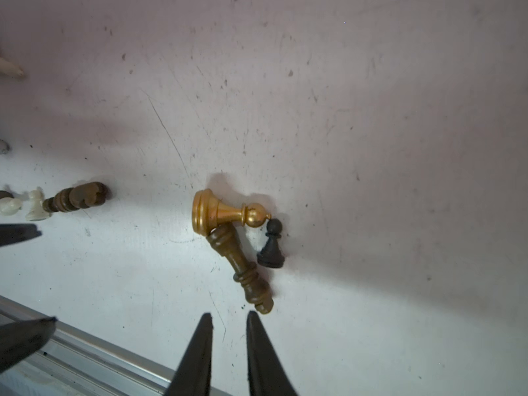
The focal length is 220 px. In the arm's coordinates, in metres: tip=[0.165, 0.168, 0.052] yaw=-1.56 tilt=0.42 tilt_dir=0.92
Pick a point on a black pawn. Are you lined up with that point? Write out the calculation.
Black pawn: pixel (269, 257)
Where the gripper would land: (255, 274)
Gap right in the picture ≈ 0.008 m
Gap up in the picture ≈ 0.012 m
Picture right, in the arm's axes = (cos(yaw), sin(yaw)) = (cos(-1.56), sin(-1.56)) = (0.011, -1.000)
Picture up, in the arm's axes = (-sin(yaw), cos(yaw)) = (1.000, 0.011)
Move = gap right × picture right + gap up × picture up = 0.008 × (0.011, -1.000) + 0.012 × (1.000, 0.011) = (0.012, -0.008) m
Goal = tip + move = (0.165, 0.168) + (0.012, -0.008) = (0.177, 0.160) m
Length of the move = √(0.012² + (-0.008)²) = 0.014 m
Lined up (within 0.02 m)? 0.014 < 0.02, so yes
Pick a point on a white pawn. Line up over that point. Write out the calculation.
White pawn: pixel (36, 215)
Where the gripper would land: (255, 274)
Gap right in the picture ≈ -0.189 m
Gap up in the picture ≈ 0.015 m
Picture right, in the arm's axes = (cos(yaw), sin(yaw)) = (cos(-1.56), sin(-1.56)) = (0.011, -1.000)
Picture up, in the arm's axes = (-sin(yaw), cos(yaw)) = (1.000, 0.011)
Move = gap right × picture right + gap up × picture up = -0.189 × (0.011, -1.000) + 0.015 × (1.000, 0.011) = (0.013, 0.189) m
Goal = tip + move = (0.165, 0.168) + (0.013, 0.189) = (0.178, 0.357) m
Length of the move = √(0.013² + 0.189²) = 0.189 m
Lined up before moving (within 0.02 m)? 0.189 ≥ 0.02, so no
